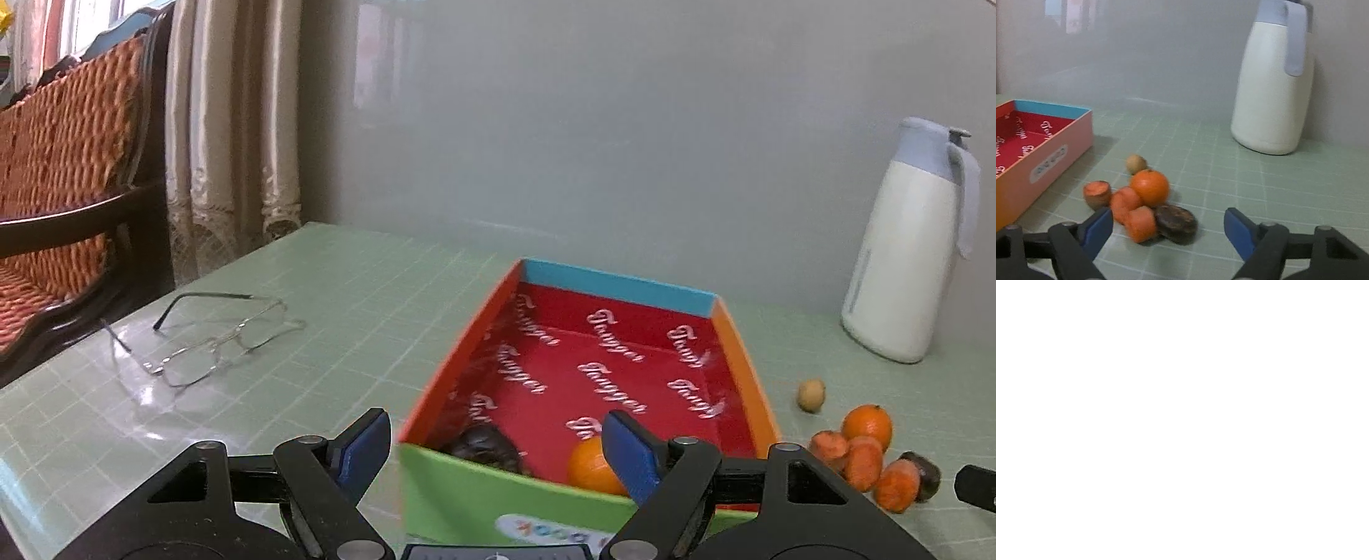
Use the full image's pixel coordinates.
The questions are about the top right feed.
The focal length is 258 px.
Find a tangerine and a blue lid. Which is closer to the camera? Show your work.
Tangerine: pixel (1150, 186), depth ≈ 26.1 cm
Blue lid: pixel (1272, 9), depth ≈ 33.2 cm
Comparison: 26.1 < 33.2
Closer: tangerine
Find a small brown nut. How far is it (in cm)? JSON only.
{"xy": [1135, 164], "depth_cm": 32.3}
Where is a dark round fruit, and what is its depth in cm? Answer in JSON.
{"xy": [1176, 223], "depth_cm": 22.4}
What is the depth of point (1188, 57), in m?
0.51
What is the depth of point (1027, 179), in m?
0.24
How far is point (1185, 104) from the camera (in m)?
0.56
